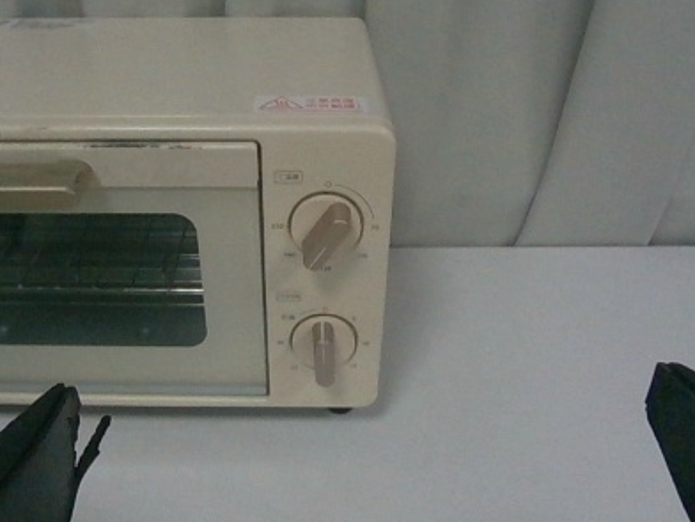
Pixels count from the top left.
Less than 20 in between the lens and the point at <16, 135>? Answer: Yes.
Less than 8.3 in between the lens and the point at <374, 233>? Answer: No.
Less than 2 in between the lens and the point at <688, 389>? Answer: No.
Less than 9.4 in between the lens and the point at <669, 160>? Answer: No.
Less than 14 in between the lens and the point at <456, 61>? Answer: No.
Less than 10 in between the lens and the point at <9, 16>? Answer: No.
